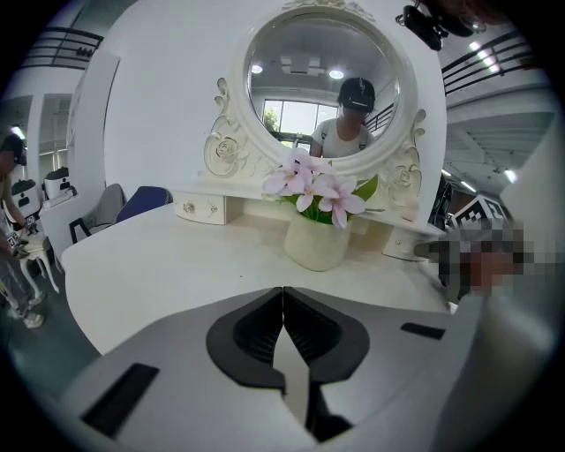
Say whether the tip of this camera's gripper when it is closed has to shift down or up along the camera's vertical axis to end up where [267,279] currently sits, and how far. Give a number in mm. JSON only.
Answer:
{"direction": "down", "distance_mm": 25}

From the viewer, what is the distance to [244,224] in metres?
0.331

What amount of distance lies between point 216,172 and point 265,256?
307 mm

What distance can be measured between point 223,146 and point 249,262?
0.328 m

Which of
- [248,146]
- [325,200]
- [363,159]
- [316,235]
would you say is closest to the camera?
[325,200]

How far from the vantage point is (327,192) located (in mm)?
153

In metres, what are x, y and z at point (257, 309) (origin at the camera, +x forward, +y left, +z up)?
(0.072, 0.014, -0.052)

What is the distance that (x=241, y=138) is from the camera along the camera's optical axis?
0.325 meters

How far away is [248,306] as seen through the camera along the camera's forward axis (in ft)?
0.246

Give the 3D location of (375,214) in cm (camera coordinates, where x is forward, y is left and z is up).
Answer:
(23.1, -18.7, 1.8)

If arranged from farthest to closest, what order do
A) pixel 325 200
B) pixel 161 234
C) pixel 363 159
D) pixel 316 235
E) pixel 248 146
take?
1. pixel 248 146
2. pixel 363 159
3. pixel 161 234
4. pixel 316 235
5. pixel 325 200

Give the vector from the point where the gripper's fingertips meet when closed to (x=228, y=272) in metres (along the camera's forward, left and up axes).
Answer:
(0.071, 0.084, -0.017)

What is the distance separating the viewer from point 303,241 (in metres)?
0.205

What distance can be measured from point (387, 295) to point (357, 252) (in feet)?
0.381

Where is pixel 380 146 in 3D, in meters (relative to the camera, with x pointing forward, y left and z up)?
(0.265, -0.254, 0.197)

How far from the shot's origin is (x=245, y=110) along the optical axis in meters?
0.290

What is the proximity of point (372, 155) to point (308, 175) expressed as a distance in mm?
254

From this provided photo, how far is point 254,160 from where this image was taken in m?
0.348

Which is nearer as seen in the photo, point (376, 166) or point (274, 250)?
point (274, 250)

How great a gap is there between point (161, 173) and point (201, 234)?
0.456 m

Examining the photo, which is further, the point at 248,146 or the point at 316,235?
the point at 248,146

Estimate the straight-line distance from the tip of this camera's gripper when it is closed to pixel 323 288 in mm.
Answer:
91

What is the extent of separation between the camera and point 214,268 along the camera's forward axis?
0.601 feet

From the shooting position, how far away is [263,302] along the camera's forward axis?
81mm

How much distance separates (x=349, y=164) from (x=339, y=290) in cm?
28.8

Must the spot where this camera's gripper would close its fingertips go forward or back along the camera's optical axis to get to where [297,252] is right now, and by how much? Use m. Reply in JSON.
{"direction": "forward", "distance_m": 0.104}
